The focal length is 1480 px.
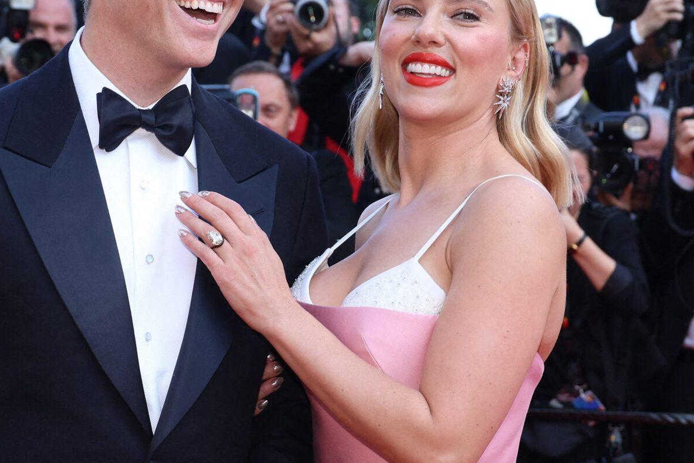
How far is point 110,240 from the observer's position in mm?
2011

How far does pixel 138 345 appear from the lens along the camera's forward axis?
2017mm

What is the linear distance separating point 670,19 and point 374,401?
3.70 metres

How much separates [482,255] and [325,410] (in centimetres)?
33

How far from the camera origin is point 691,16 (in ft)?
17.5

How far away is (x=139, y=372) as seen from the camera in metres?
1.99

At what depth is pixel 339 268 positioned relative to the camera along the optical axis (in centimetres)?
246

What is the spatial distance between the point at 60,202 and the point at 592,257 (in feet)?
9.11

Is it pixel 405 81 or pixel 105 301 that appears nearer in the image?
pixel 105 301

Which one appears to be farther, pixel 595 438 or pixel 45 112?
pixel 595 438

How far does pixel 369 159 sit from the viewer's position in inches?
127

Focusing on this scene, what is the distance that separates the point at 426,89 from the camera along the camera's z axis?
2424 mm

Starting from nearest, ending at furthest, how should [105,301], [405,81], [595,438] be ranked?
1. [105,301]
2. [405,81]
3. [595,438]

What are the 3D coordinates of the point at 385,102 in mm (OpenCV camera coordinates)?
(69, -234, 2695)

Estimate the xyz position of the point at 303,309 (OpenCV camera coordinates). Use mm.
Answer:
(-65, 116, 2210)

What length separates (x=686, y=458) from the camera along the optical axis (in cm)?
471

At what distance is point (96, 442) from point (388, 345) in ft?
1.63

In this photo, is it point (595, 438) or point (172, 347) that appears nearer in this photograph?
point (172, 347)

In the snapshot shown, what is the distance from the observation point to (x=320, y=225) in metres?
2.39

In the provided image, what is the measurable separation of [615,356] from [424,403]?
270 cm

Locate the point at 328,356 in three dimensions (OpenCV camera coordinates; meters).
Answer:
(-0.03, 0.18, 2.08)

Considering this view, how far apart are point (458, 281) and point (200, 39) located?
1.72ft

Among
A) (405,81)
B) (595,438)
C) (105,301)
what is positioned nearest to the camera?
(105,301)
